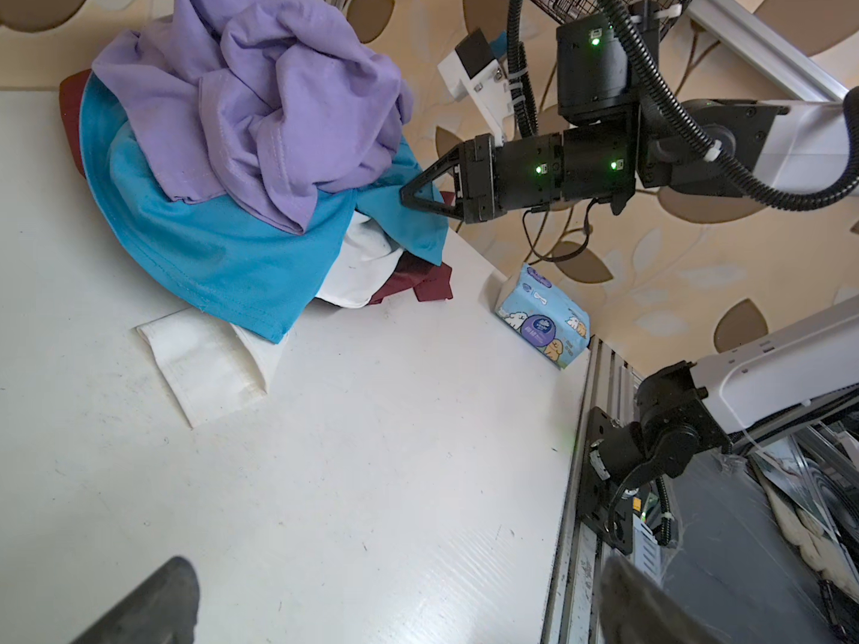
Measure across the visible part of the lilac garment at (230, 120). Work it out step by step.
Actual span ≈ 19.7 cm
Edges: (157, 179), (349, 26)
Span in pixels = √((349 - 157)² + (179 - 26)²) = 246 px
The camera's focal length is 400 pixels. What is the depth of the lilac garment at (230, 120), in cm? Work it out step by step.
Distance from the camera = focal length × actual span / span in pixels = 400 × 19.7 / 246 = 32.0 cm
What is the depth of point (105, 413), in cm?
27.5
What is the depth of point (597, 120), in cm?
34.3
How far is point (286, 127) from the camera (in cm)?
33.1
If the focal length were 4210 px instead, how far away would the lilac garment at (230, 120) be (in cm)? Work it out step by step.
Distance from the camera = focal length × actual span / span in pixels = 4210 × 19.7 / 246 = 337.1 cm
